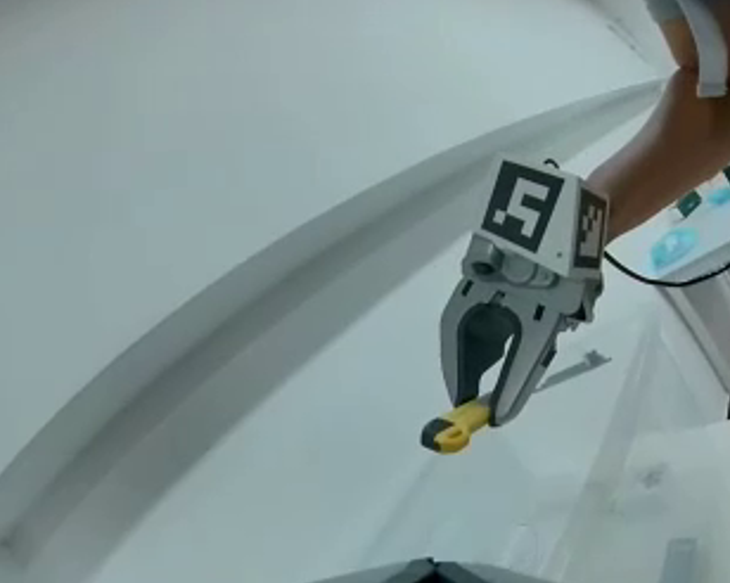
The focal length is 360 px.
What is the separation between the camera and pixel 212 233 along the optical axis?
52.8cm

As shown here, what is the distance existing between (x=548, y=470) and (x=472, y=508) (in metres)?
0.18

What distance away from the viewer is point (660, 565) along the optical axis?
26.4cm

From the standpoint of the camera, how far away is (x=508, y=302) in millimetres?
261

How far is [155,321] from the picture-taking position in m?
0.46

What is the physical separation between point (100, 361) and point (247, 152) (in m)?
0.39

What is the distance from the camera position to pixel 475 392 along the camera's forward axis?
278 mm

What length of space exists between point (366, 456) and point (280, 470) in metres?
0.15

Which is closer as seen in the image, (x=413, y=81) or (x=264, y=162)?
(x=264, y=162)

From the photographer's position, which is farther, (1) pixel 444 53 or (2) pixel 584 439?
(1) pixel 444 53

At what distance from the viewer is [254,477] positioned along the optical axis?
21.14 inches

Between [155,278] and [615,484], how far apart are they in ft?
1.90

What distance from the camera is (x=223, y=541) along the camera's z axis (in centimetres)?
47.6

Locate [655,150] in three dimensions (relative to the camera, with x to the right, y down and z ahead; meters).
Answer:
(0.232, -0.133, 0.241)

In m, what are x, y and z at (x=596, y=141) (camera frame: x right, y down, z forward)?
(1.023, -0.756, 1.451)

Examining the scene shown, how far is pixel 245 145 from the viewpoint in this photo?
0.61 m

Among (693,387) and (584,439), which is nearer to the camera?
(584,439)
